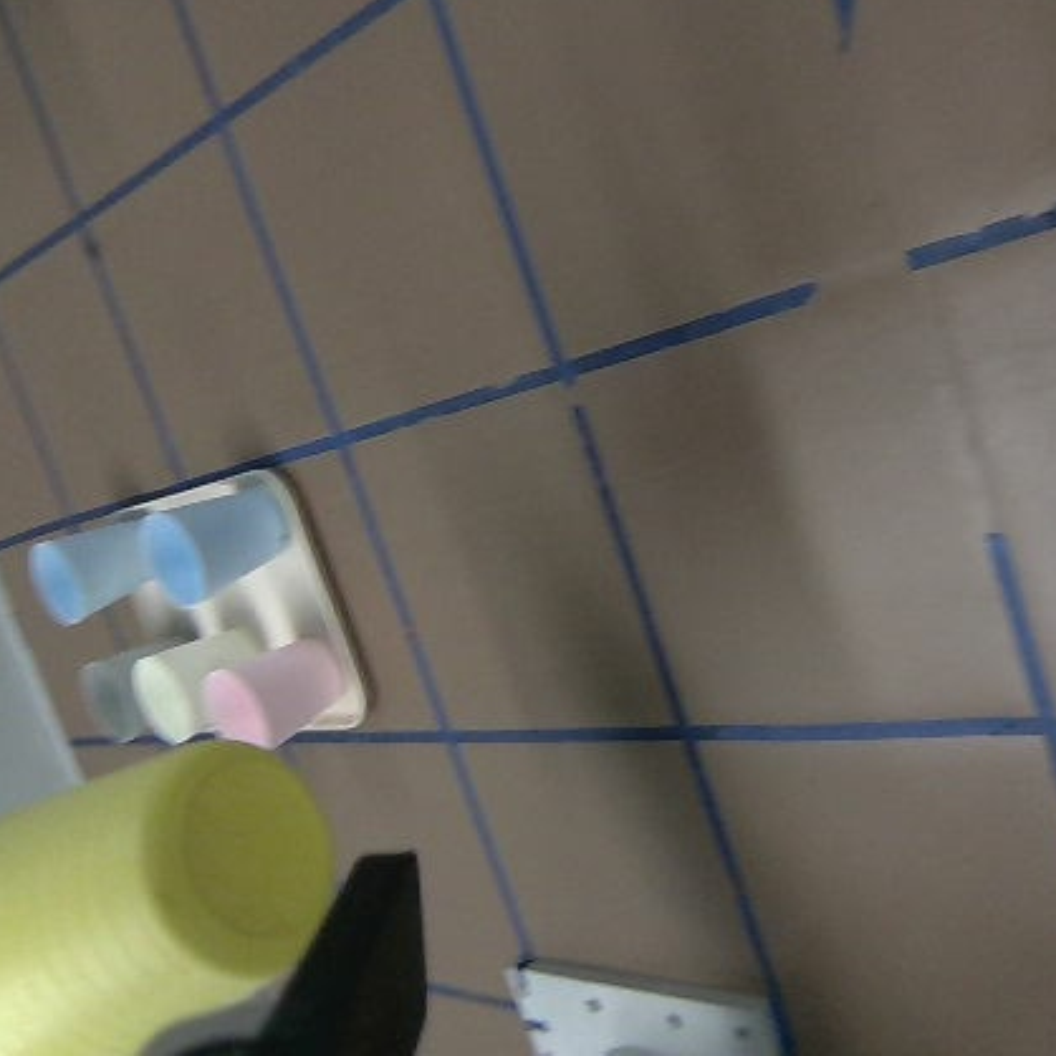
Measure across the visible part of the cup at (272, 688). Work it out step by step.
Actual span ≈ 6.8 cm
Opposite edges: (260, 654), (290, 737)
Span in the image = √((290 − 260)² + (737 − 654)²) = 88 px
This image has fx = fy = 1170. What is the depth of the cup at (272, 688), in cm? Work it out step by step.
Distance from the camera = focal length × actual span / span in the image = 1170 × 6.8 / 88 = 90.4 cm
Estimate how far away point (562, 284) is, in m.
0.679
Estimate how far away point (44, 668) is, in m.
1.315
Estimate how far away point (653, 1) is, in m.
0.580
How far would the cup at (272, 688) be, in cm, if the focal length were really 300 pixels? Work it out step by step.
Distance from the camera = focal length × actual span / span in the image = 300 × 6.8 / 88 = 23.2 cm
